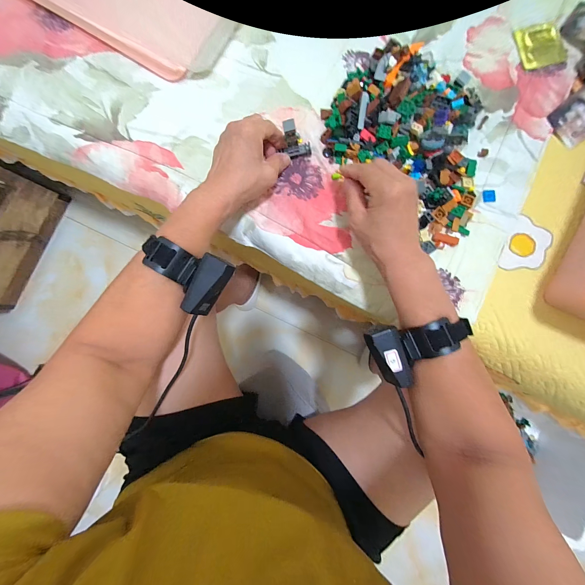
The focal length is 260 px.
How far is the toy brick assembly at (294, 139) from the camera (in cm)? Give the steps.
Endpoints: (293, 118), (293, 159)
Actual size ≈ 5.3 cm
Size in pixels = 159 - 118 = 41 px
Distance = focal length · actual size / size in pixels = 260 · 5.3 / 41 = 33.6 cm
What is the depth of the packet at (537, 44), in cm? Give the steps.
Endpoints: (517, 53), (562, 40)
Actual size ≈ 6.8 cm
Size in pixels = √((562 - 517)² + (53 - 40)²) = 47 px
Distance = focal length · actual size / size in pixels = 260 · 6.8 / 47 = 37.6 cm
